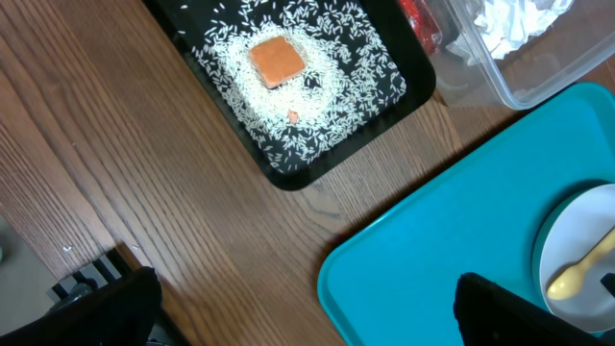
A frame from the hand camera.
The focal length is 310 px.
Q1. Pick the nearer of the point at column 19, row 138 and the point at column 559, row 37.
A1. point at column 19, row 138

Q2. Distance, the point at column 559, row 37 to the point at column 246, row 131, in millimeters? Digits only.
A2. 363

Q3. Find the depth of the point at column 293, row 156. (Unit: millimeters) Digits only.
A3. 317

Q4. depth of the point at column 140, row 255
(Unit: millimeters) Digits only.
A4. 304

Q5. From this vantage point, how far off is the point at column 262, row 91, in millimeters? Digits only.
A5. 303

Q6. Need depth of the point at column 246, row 131 from the camera. (Unit: millimeters) Digits only.
A6. 306

Q7. distance camera the point at column 34, row 50
(Unit: millimeters) Digits only.
A7. 270

